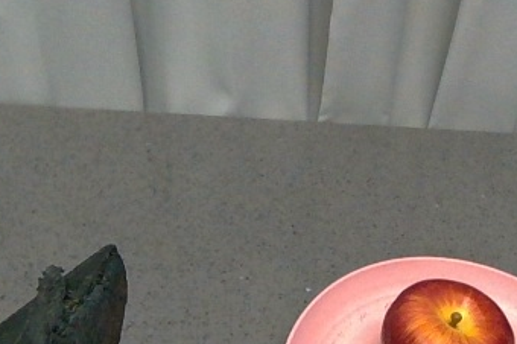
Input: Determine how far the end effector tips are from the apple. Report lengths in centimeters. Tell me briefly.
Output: approx 27.5 centimetres
